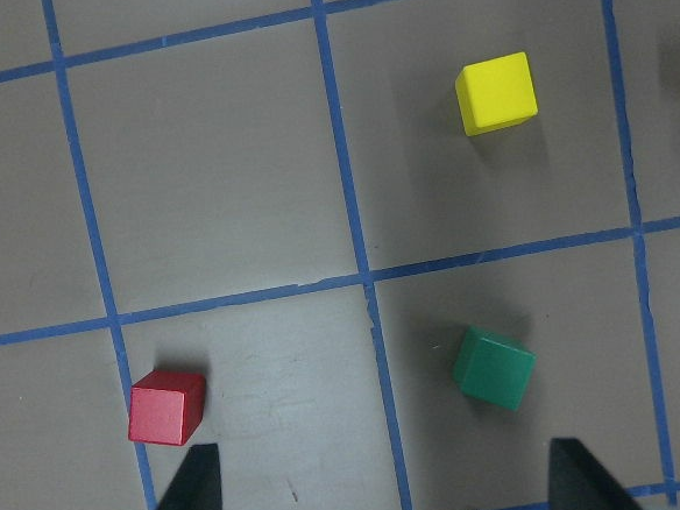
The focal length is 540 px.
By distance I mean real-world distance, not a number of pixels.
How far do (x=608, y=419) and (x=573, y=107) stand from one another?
0.921 ft

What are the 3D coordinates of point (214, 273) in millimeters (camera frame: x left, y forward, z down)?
(115, 496, 17)

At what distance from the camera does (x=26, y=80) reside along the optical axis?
49.1 centimetres

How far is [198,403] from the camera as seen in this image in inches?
19.27

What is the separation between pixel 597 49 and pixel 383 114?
19.1 centimetres

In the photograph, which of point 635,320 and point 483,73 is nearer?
point 483,73

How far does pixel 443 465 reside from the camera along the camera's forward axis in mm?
499

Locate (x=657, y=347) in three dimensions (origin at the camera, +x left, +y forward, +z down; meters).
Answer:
(-0.283, 0.482, 0.083)

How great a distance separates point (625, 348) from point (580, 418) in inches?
2.95

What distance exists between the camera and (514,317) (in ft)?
1.59

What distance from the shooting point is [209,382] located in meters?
0.51

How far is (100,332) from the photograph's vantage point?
1.659 feet

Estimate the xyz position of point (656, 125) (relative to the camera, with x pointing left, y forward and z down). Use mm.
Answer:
(-273, 468, -112)

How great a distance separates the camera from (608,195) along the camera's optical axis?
47.4 cm

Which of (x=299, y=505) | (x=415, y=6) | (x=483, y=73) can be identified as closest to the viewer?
(x=483, y=73)

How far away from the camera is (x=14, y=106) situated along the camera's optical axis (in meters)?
0.49

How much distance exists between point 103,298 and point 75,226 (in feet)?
0.23

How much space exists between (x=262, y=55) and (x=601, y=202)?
0.33 meters

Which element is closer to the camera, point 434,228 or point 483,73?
point 483,73

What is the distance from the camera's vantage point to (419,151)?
0.48 m

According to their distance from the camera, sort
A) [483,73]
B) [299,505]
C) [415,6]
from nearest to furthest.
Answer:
[483,73]
[415,6]
[299,505]

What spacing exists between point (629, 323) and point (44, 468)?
0.56 metres

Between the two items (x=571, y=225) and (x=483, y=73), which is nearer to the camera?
(x=483, y=73)
